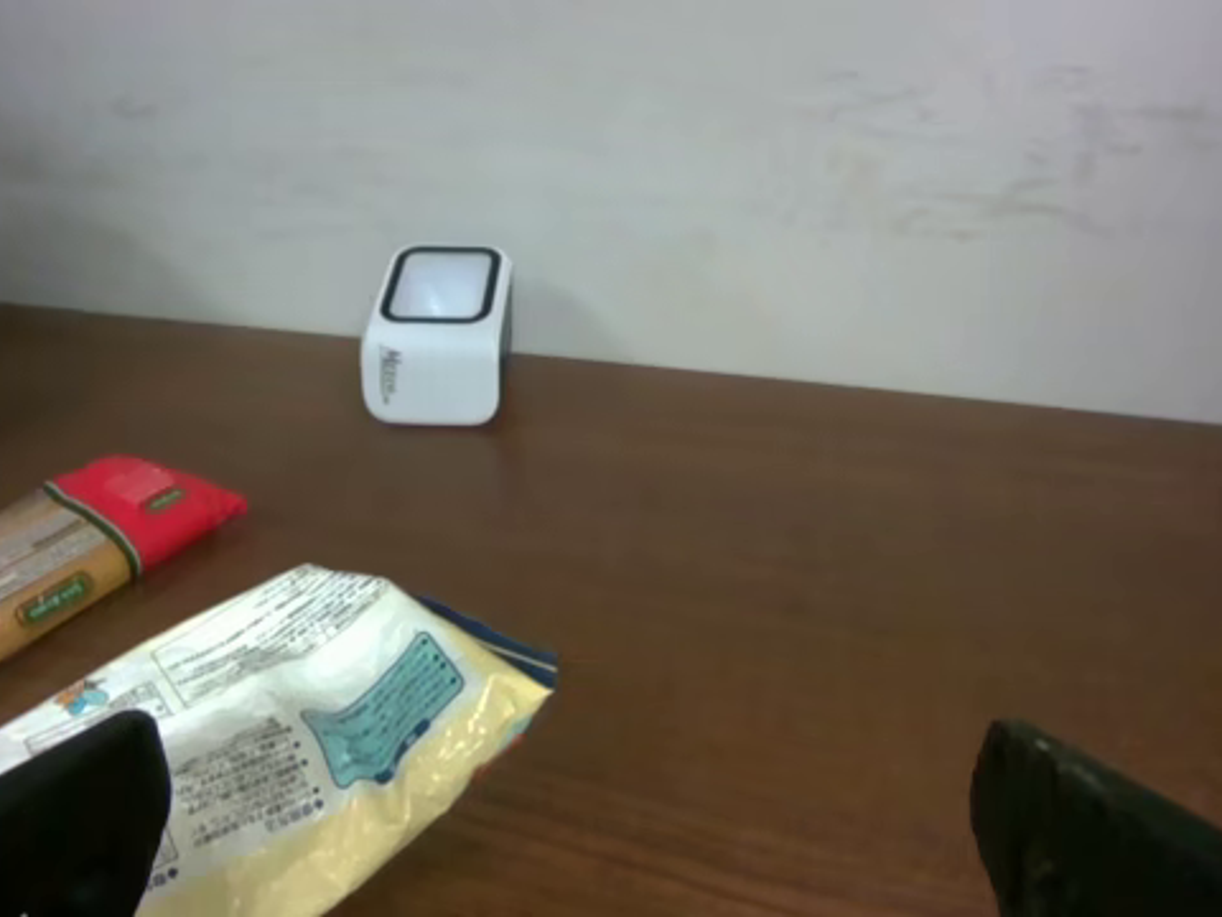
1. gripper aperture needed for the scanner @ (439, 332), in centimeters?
9.2 centimeters or so.
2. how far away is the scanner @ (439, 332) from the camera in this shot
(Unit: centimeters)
About 53.1 centimeters.
